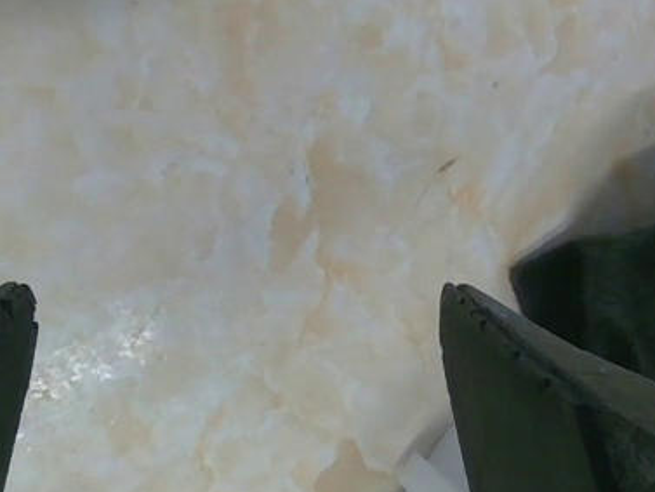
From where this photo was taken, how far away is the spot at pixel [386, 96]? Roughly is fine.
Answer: 27 centimeters.
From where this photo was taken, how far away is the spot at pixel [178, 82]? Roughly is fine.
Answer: 24 centimeters.
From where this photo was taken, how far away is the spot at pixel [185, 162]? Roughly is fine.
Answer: 25 centimeters.
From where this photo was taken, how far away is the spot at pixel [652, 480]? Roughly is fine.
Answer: 8 centimeters.
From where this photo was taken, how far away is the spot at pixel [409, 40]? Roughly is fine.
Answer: 26 centimeters.
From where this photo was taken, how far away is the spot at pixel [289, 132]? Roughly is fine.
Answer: 26 centimeters.
